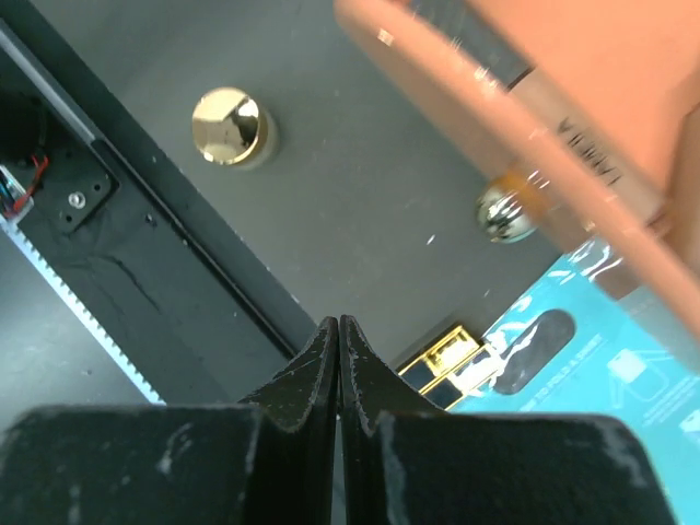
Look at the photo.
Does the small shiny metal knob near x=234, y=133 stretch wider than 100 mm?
No.

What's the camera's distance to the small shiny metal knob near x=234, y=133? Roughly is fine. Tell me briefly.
Estimated at 316 mm.

